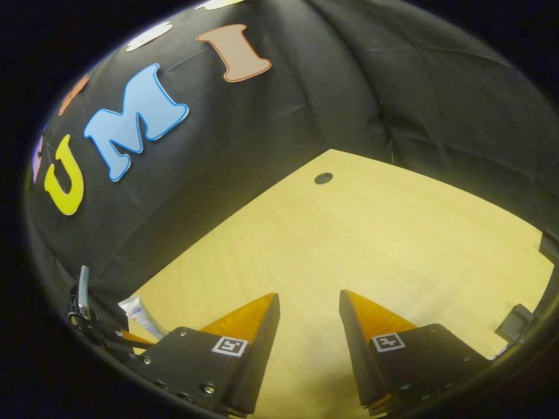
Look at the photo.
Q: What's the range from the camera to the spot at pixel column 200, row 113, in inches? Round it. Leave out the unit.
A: 17
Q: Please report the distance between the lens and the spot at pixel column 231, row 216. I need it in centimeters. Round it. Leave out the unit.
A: 63
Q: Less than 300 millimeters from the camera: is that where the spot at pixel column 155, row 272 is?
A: no
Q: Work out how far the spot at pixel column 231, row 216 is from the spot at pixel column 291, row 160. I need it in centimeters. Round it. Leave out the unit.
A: 30
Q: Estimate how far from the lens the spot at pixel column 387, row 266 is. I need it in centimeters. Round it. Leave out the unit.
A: 24
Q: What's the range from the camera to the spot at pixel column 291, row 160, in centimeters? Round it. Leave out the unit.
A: 64
